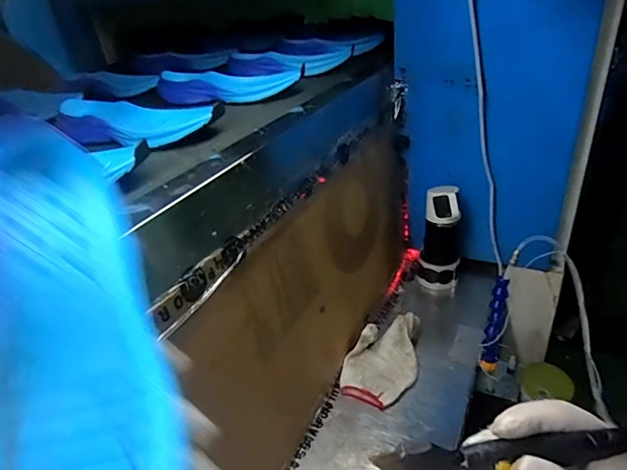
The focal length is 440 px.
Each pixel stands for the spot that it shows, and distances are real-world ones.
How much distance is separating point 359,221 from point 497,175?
0.300 meters

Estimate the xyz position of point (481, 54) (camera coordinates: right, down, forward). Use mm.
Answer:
(274, -295, 727)

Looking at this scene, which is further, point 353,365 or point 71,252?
point 353,365

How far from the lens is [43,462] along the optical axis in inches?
6.87

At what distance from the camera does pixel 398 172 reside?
0.867 meters

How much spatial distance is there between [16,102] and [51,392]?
26.35 inches

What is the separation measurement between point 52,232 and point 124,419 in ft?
0.353

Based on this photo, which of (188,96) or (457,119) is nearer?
(188,96)

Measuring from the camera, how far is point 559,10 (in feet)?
2.222

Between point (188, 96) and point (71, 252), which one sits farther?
point (188, 96)

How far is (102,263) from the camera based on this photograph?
0.804ft

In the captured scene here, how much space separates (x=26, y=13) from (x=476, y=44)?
102.9 cm

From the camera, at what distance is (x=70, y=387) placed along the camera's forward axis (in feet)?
0.655

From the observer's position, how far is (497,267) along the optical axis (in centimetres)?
89.6

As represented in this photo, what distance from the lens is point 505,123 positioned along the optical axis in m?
0.792

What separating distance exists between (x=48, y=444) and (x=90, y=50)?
122.0 centimetres

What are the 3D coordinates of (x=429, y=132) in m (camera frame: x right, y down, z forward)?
(0.217, -0.191, 0.828)

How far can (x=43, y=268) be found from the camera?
0.734ft

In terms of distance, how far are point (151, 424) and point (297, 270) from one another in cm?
37.1

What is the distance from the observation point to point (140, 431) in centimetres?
20.6

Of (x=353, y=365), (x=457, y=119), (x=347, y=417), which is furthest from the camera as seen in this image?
(x=457, y=119)

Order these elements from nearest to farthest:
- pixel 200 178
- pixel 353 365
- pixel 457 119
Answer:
pixel 200 178
pixel 353 365
pixel 457 119

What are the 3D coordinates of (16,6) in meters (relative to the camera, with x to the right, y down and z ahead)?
(-0.694, -0.534, 1.036)
